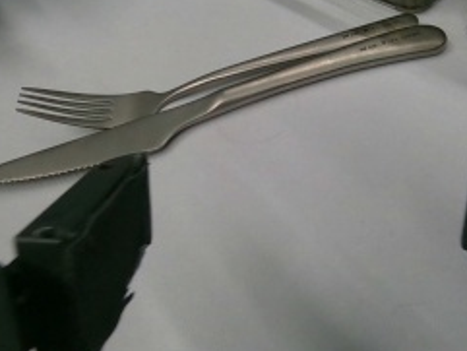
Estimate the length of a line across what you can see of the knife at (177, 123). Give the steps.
Physical size ~ 20.8 cm
Edge pixels: (7, 181), (444, 33)
Size in the image = sqrt((444 - 7)**2 + (181 - 33)**2) = 461 px
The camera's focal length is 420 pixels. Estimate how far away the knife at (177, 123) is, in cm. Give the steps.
Depth = focal length * physical size / size in the image = 420 * 20.8 / 461 = 19.0 cm
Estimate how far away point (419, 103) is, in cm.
17.3
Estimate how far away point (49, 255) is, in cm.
6.1
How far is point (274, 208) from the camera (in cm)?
15.8
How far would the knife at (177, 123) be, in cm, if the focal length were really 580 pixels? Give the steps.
Depth = focal length * physical size / size in the image = 580 * 20.8 / 461 = 26.2 cm
